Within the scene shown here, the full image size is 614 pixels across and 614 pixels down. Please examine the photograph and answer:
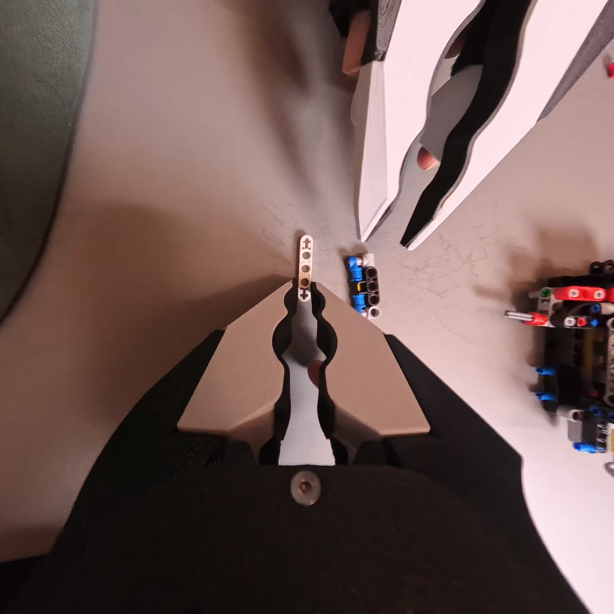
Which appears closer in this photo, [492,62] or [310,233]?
[492,62]

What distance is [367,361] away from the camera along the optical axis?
83 mm

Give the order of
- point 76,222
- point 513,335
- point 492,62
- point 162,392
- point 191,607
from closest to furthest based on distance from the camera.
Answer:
1. point 191,607
2. point 162,392
3. point 492,62
4. point 76,222
5. point 513,335

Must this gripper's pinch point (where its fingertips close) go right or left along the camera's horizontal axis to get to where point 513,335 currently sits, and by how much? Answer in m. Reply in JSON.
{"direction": "right", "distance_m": 0.135}

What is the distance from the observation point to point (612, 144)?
17.8cm

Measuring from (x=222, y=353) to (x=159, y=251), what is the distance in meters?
0.098

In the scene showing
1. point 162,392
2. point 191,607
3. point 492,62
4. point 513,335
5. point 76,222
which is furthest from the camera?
point 513,335

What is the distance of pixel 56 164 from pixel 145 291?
0.075m

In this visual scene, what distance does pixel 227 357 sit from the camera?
8.4cm

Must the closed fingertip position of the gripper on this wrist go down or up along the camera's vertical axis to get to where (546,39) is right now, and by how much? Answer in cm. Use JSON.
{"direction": "up", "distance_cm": 7.3}

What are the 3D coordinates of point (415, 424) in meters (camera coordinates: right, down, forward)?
(0.027, 0.030, 0.065)

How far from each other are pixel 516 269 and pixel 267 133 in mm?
182

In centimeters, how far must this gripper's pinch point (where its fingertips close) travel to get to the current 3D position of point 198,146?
10.3

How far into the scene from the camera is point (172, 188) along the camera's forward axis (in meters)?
0.151

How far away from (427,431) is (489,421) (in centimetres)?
14.1

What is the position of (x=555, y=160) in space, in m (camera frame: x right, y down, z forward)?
(0.168, -0.099, 0.174)

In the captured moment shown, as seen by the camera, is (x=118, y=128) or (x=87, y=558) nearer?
(x=87, y=558)

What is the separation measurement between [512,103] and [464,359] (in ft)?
0.434

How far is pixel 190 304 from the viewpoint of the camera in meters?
0.150

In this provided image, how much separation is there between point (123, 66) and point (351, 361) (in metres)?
0.210

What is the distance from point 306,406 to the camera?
155 mm

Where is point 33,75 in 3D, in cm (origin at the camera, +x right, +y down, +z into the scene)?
(-12.5, -10.6, 11.8)

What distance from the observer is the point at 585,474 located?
0.560 ft

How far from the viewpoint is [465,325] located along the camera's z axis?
0.544ft

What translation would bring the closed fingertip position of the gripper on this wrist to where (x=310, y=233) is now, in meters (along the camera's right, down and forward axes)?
(0.002, -0.031, 0.005)

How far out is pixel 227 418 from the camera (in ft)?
0.216

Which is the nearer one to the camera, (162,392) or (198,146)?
(162,392)
